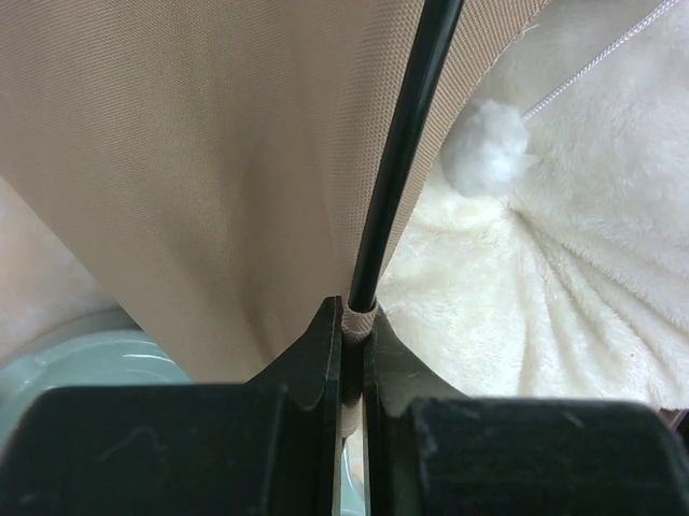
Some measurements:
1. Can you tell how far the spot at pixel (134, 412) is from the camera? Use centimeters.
Estimated at 3.3 centimeters.
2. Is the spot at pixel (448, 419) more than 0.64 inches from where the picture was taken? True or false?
True
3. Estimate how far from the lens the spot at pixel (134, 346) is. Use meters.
Somewhere near 0.237 meters.
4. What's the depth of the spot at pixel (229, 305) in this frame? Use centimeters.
About 19.5 centimeters.
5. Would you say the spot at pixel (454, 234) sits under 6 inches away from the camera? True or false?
False
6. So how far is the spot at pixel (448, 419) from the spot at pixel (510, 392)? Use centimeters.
Roughly 23.8 centimeters in a straight line.
